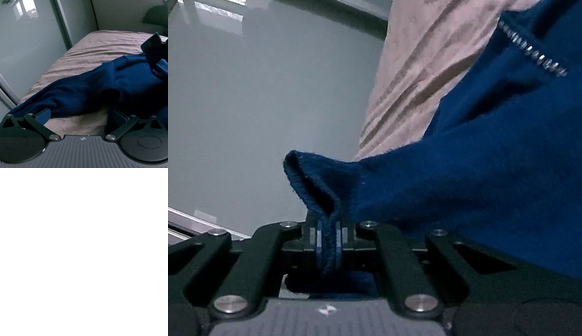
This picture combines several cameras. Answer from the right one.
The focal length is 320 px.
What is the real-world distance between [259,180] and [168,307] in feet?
2.544

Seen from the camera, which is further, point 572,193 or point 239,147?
point 239,147

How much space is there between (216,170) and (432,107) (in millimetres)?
629

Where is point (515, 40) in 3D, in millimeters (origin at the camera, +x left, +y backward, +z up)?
(-100, -196, 84)

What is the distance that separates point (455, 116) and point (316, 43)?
2.388ft

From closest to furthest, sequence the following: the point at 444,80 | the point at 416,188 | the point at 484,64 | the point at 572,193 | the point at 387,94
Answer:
the point at 572,193 → the point at 416,188 → the point at 484,64 → the point at 444,80 → the point at 387,94

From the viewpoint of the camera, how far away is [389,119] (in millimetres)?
414

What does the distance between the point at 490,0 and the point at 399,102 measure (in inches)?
6.90

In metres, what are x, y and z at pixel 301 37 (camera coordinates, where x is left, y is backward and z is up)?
(0.203, -0.843, 0.366)

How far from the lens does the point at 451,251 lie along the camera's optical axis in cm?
8.2

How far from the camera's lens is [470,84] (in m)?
0.242

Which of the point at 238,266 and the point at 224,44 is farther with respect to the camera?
the point at 224,44

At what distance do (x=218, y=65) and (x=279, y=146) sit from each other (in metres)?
0.282

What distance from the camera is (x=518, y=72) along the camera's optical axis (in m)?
0.191

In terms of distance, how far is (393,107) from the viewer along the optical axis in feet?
1.341

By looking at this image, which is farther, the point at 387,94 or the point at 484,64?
the point at 387,94

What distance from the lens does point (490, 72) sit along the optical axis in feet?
0.713

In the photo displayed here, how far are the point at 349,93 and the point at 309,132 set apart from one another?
162 millimetres

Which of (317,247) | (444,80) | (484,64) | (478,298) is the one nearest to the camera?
(478,298)

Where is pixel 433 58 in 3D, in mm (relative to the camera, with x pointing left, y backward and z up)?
(-66, -335, 117)

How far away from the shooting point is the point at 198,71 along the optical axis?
73.8 centimetres

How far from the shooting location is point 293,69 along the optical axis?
32.71 inches

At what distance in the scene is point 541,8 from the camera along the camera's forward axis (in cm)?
17.7
